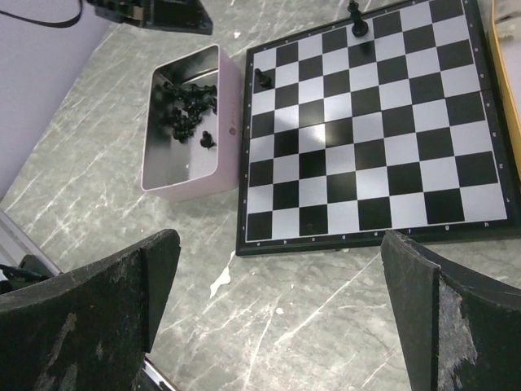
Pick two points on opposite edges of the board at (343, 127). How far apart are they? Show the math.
Physical span ≈ 28.0 cm
Opposite edges: (243, 134), (501, 116)
Span in pixels = √((501 − 243)² + (134 − 116)²) = 259 px
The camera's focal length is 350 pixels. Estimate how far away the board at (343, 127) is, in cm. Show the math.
Distance = focal length × physical span / span in pixels = 350 × 28.0 / 259 = 37.8 cm
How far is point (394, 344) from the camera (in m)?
0.32
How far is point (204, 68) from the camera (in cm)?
50.9
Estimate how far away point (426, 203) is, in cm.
32.8
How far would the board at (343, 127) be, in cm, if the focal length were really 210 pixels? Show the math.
Distance = focal length × physical span / span in pixels = 210 × 28.0 / 259 = 22.7 cm
